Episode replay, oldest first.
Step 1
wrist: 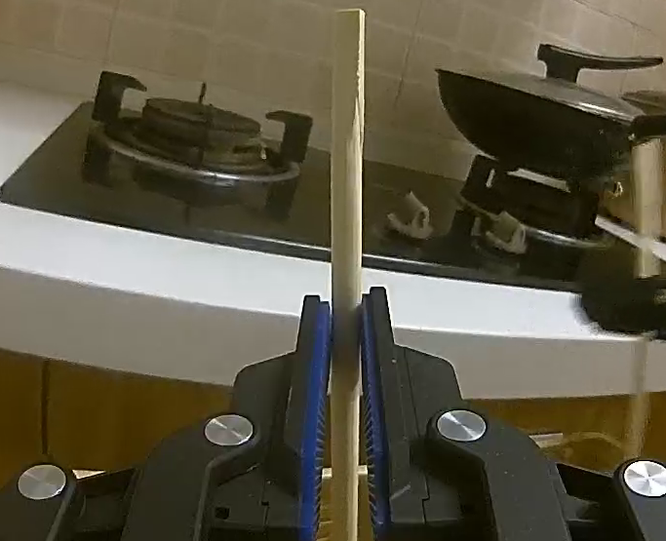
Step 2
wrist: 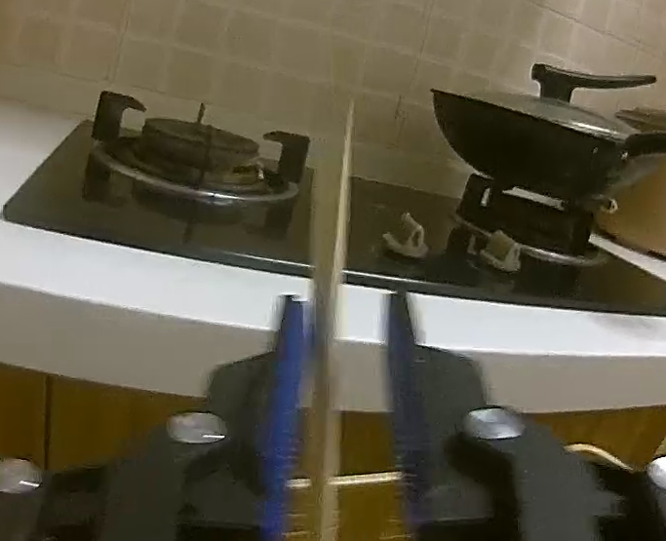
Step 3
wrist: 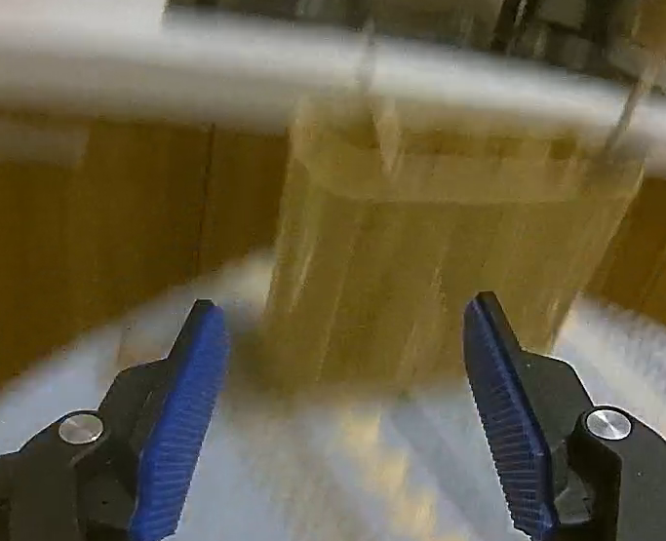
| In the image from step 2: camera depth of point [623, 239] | 95 centimeters |
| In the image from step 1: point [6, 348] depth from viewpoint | 29 centimeters |
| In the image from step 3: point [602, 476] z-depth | 8 centimeters |
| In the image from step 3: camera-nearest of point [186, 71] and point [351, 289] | point [351, 289] |
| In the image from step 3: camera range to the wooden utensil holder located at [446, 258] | 28 centimeters |
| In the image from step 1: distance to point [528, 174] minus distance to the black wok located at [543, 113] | 10 centimeters |
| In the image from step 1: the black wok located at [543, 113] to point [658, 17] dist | 66 centimeters |
